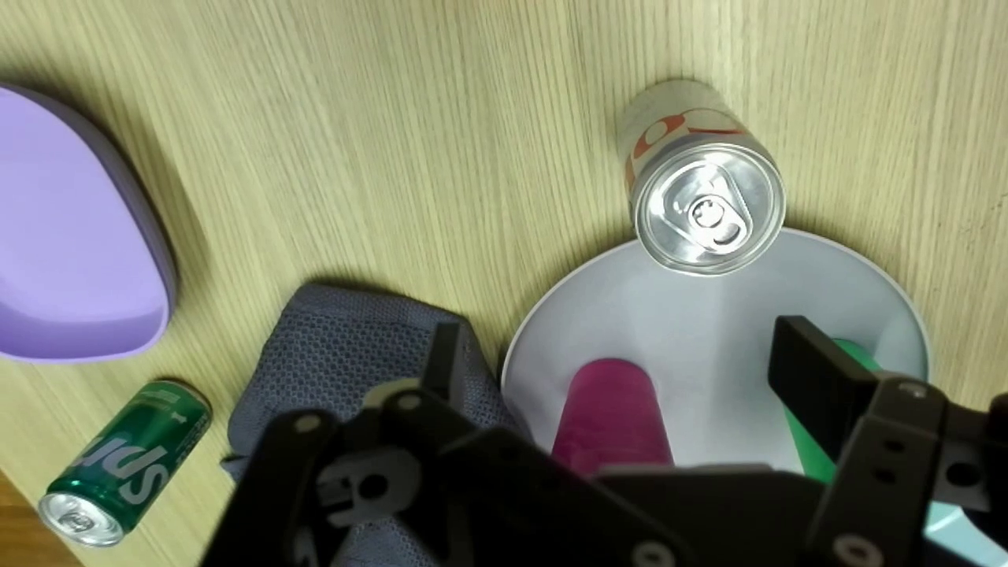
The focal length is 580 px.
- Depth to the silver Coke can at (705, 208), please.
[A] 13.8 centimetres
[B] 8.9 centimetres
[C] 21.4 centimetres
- [C]
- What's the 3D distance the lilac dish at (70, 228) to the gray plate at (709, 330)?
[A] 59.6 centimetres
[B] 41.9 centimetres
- [B]
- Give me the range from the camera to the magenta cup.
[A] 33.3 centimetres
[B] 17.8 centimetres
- [A]
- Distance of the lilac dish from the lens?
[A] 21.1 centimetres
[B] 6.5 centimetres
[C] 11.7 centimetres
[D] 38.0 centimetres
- [D]
